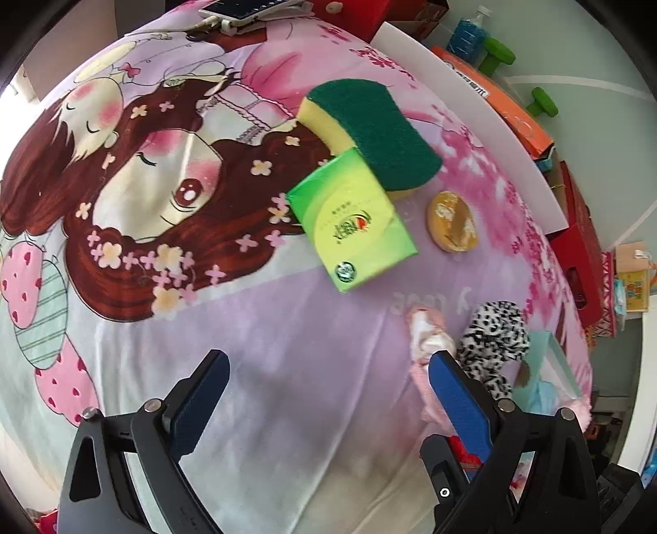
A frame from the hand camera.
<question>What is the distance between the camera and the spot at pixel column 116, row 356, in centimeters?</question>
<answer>Close to 10 centimeters.</answer>
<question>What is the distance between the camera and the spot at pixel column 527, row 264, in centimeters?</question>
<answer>Looks like 24 centimeters.</answer>
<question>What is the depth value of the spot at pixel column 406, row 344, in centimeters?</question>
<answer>It's about 16 centimeters away.</answer>
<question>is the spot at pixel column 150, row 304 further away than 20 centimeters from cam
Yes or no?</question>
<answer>No.</answer>
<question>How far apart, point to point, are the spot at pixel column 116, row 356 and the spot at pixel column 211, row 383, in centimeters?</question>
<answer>I'd say 7 centimeters.</answer>
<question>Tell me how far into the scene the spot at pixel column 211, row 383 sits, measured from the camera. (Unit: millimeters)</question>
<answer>About 94 millimeters from the camera.</answer>
